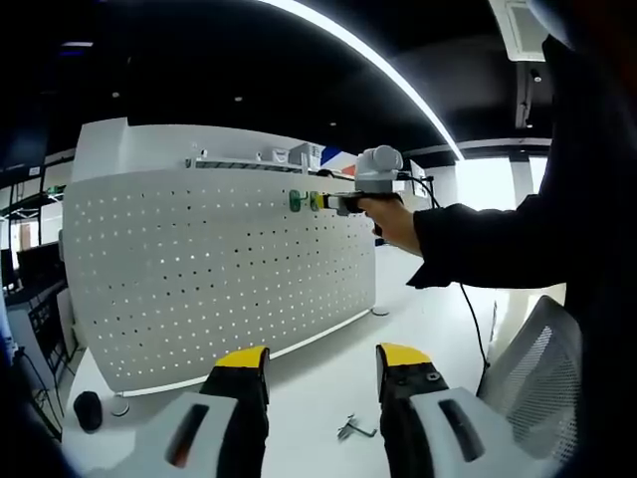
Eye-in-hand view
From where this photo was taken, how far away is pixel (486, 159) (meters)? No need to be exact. roughly 3.84 meters
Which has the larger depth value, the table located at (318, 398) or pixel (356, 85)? pixel (356, 85)
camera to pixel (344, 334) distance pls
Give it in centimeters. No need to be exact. roughly 48 centimeters
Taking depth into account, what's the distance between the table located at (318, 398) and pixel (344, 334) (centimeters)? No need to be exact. roughly 22 centimeters
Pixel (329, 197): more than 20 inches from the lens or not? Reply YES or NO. NO
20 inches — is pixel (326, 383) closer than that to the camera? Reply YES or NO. YES
